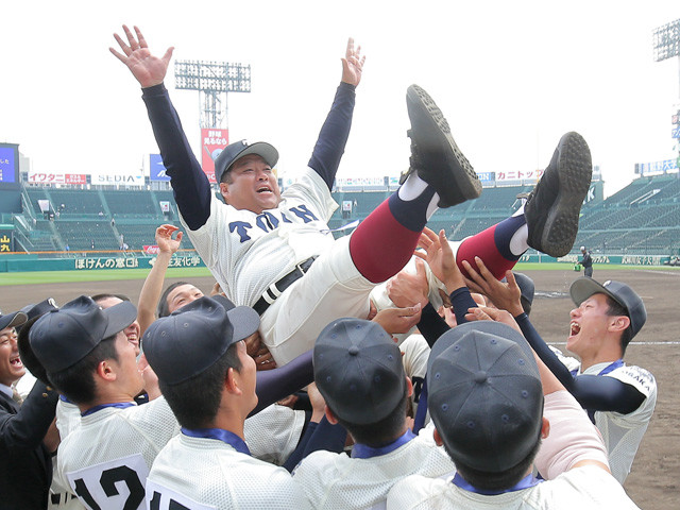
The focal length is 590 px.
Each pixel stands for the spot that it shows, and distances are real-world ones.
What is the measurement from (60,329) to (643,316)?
2678 millimetres

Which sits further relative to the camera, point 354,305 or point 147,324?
point 147,324

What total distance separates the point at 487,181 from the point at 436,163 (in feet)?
194

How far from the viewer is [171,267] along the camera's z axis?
36.1m

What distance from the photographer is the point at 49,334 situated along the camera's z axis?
6.74 ft

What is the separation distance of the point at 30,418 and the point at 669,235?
43163 millimetres

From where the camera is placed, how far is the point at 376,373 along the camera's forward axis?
5.21ft

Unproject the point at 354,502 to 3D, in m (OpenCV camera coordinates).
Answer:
(0.04, 0.67, 1.61)

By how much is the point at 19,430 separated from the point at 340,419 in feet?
4.72

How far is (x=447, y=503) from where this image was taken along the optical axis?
1379mm

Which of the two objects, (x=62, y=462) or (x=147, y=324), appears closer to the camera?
(x=62, y=462)

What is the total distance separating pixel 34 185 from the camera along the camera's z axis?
5094cm

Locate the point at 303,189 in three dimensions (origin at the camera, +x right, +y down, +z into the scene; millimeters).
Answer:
(-217, -387, 3500)

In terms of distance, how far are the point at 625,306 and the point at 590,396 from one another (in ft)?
2.64

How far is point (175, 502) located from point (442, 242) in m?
1.27

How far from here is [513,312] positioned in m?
2.24

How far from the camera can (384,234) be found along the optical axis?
209 centimetres

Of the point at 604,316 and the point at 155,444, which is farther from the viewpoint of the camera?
the point at 604,316

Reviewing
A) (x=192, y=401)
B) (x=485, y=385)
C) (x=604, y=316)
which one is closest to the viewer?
(x=485, y=385)

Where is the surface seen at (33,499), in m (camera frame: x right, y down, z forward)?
(-1.29, 1.03, 2.48)

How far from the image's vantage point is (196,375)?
1668mm

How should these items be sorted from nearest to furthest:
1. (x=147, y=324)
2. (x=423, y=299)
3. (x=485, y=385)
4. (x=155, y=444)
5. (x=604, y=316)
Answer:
1. (x=485, y=385)
2. (x=155, y=444)
3. (x=423, y=299)
4. (x=604, y=316)
5. (x=147, y=324)

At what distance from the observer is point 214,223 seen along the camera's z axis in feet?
9.61
